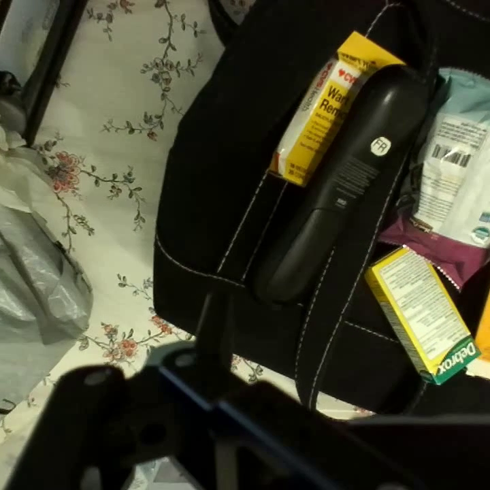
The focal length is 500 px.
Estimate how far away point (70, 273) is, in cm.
47.5
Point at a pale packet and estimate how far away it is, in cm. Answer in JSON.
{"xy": [469, 156], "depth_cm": 32.8}
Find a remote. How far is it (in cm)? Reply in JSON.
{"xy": [344, 177], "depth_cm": 33.8}
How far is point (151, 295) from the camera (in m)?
0.491
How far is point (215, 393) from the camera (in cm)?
9.9
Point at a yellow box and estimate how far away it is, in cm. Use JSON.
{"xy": [316, 115], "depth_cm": 34.1}
